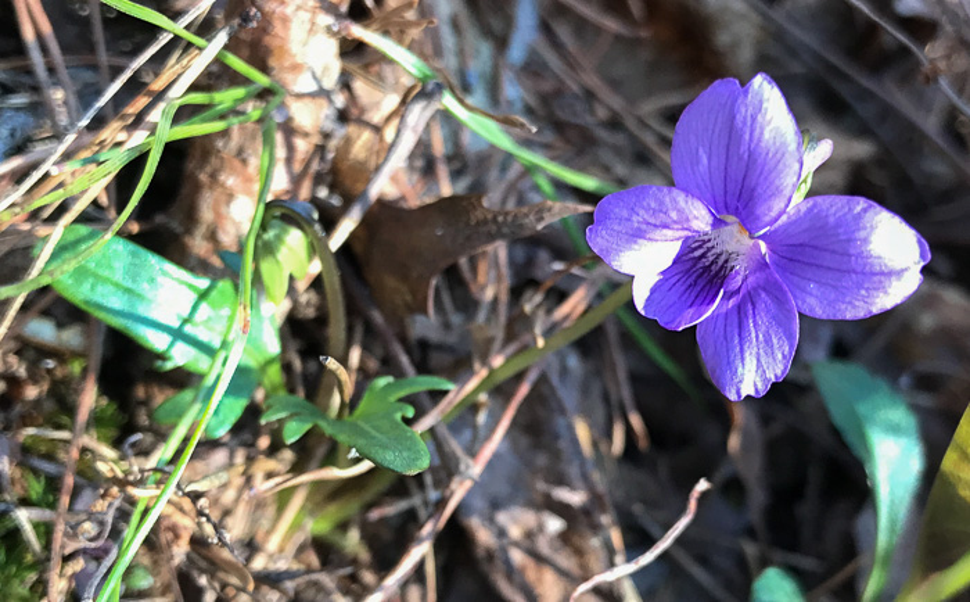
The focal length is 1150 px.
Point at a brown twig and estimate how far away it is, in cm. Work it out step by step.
Location: (391, 158)
Opposite edges: (331, 250), (439, 83)
Apparent size = √((439 − 331)² + (250 − 83)²) = 199 px
True size ≈ 2.0 cm
Depth = focal length × true size / apparent size = 1150 × 2.0 / 199 = 11.6 cm
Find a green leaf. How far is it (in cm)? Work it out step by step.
Location: (171, 316)
Opposite edges: (60, 242), (279, 391)
Apparent size = √((279 − 60)² + (391 − 242)²) = 265 px
True size ≈ 2.5 cm
Depth = focal length × true size / apparent size = 1150 × 2.5 / 265 = 10.8 cm
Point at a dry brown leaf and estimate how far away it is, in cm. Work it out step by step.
Location: (437, 244)
Opposite edges: (365, 269), (589, 205)
Apparent size = √((589 − 365)² + (269 − 205)²) = 233 px
True size ≈ 2.5 cm
Depth = focal length × true size / apparent size = 1150 × 2.5 / 233 = 12.3 cm
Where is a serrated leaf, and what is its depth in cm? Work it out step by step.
Location: (366, 422)
Opposite edges: (262, 416), (452, 387)
Apparent size = √((452 − 262)² + (416 − 387)²) = 192 px
True size ≈ 1.8 cm
Depth = focal length × true size / apparent size = 1150 × 1.8 / 192 = 10.8 cm
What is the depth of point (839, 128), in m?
0.165
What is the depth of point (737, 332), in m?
0.101
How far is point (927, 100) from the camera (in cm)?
16.5
